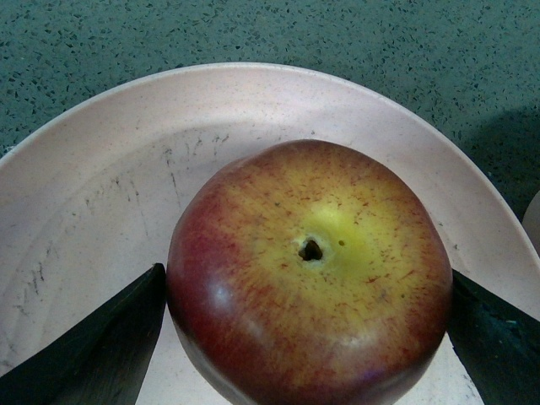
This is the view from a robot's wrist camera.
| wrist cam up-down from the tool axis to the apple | Up: 2 cm |
